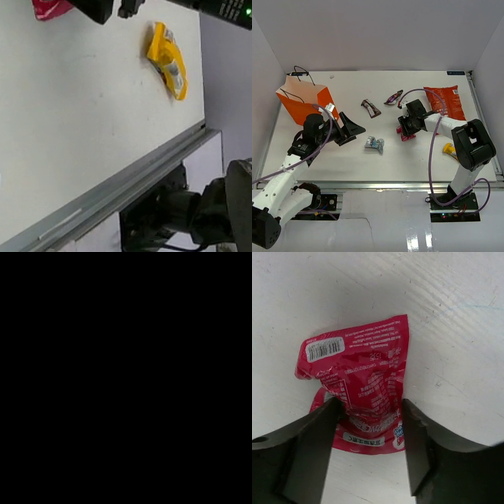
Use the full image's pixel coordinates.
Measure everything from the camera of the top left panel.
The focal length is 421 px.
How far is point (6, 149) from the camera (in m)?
0.388
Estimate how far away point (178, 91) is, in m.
0.659
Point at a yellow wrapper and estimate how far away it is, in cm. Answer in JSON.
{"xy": [163, 58], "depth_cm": 59.6}
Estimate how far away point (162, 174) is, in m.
0.651
